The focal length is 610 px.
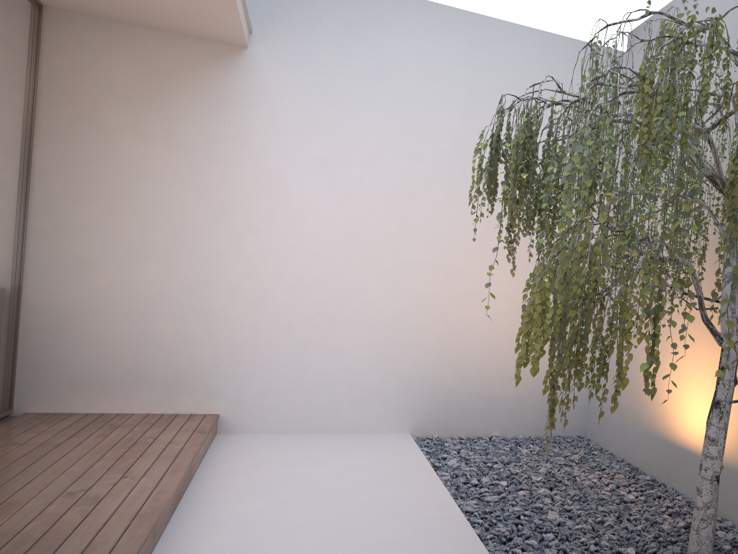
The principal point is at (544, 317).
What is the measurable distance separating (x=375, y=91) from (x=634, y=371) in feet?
9.16

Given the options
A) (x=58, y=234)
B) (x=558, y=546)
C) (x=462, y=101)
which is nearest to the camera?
(x=558, y=546)

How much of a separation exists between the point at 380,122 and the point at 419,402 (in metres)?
2.09

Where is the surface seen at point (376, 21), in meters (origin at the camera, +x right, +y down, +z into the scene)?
(-1.20, -2.11, 4.31)

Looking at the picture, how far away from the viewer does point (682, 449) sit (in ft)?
12.7

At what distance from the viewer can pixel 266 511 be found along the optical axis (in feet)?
9.45

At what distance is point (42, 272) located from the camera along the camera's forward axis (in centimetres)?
372

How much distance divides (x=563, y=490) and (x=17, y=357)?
11.3 feet

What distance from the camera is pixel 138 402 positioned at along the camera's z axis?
3956 mm

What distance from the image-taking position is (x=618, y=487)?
3875 mm

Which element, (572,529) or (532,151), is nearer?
(532,151)

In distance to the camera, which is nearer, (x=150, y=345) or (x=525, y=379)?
(x=150, y=345)

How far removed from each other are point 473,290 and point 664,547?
248 cm

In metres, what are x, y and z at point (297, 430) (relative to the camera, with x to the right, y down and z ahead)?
(-1.71, 0.80, 4.32)

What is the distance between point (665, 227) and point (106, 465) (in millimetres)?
2825

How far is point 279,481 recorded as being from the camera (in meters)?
3.31

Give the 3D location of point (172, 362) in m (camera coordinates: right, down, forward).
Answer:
(-2.42, 0.29, 4.01)

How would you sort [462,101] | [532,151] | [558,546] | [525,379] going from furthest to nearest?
1. [525,379]
2. [462,101]
3. [558,546]
4. [532,151]

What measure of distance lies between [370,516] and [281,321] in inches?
74.5

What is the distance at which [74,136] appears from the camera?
3.73 metres

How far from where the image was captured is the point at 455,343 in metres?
4.69

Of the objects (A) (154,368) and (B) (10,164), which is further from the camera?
(A) (154,368)

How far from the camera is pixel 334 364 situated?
4383mm
